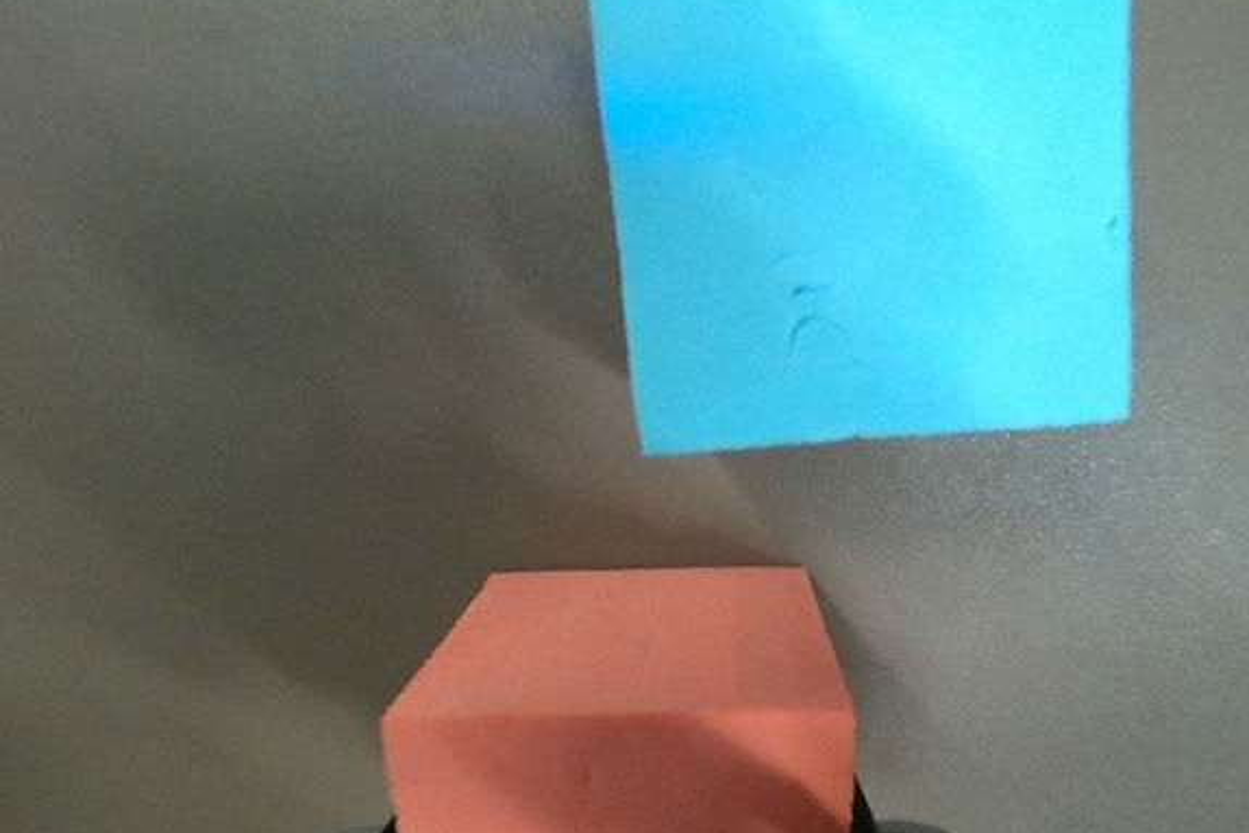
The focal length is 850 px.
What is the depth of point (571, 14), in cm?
14.8
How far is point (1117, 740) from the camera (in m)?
0.168
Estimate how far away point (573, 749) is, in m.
0.110
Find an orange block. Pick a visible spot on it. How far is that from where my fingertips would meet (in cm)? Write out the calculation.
Where the fingertips would meet: at (646, 768), depth ≈ 16.4 cm
Orange block: at (621, 751), depth ≈ 10.9 cm
Ahead = object depth − fingertip depth = 10.9 − 16.4 = -5.5 cm
Right of the fingertips ≈ 0.0 cm
Down from the fingertips ≈ -2.2 cm
Straight-line distance = √(ahead² + right² + down²) = √((-5.5)² + 0.0² + (-2.2)²) = 5.9 cm
